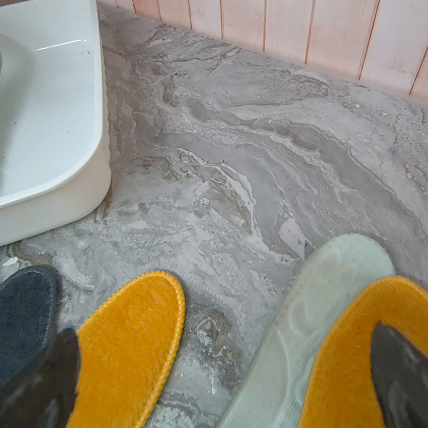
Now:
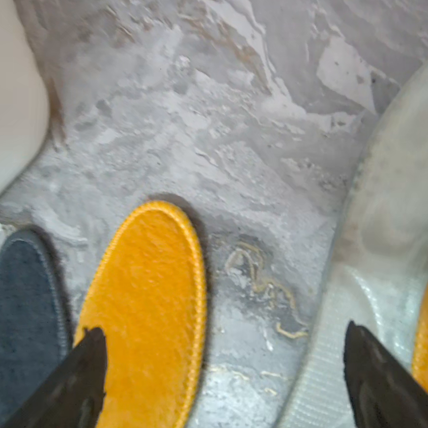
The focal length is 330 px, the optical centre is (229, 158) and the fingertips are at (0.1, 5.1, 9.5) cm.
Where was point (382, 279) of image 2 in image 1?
[295, 346]
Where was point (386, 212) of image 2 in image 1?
[304, 305]
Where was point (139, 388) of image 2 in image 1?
[103, 404]
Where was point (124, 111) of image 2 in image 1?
[157, 214]
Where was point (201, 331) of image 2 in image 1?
[167, 368]
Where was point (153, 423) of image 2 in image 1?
out of view
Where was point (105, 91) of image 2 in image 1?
[148, 198]
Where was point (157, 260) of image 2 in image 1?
[152, 309]
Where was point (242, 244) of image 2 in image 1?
[212, 315]
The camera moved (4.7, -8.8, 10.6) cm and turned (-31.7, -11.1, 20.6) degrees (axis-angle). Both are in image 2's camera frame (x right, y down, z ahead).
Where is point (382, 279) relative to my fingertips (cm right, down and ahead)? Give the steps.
In image 1: (295, 346)
Lens distortion: small
Without the rotation = (295, 346) rotated by (31.7, 11.1, -20.6) degrees = (381, 111)
Shift in y = 111 - 279 = -168 px
Pixels from centre = 111 - 158 = -47 px
Depth = (focal length * move down - pixels from centre * move ahead) / shift = (330 * (-8.8) - (-47) * 10.6) / (-168) = (-2904 - (-498.2)) / (-168) = -2405.8 / (-168) = 14.3 cm
Right of the camera ≈ 6.6 cm
Down from the camera ≈ 4.9 cm
Offset = (right, down, depth) - fingertips = (6.6, 4.9, 14.3) - (0.1, 5.1, 9.5) = (6.5, -0.2, 4.8) cm
Between the fingers? no
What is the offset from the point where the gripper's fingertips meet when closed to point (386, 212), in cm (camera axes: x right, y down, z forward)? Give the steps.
In image 1: (304, 305)
Lens distortion: small, but non-square pixels can throw off triangulation
Depth ≈ 13.0 cm
Right of the camera = (x - centre x) * depth / focal length = (386 - 229) * 13.0 / 330 = 6.2 cm
Down from the camera = (y - centre y) * depth / focal length = (212 - 158) * 13.0 / 330 = 2.1 cm
Offset = (right, down, depth) - fingertips = (6.2, 2.1, 13.0) - (0.1, 5.1, 9.5) = (6.1, -3.0, 3.5) cm
Between the fingers? no
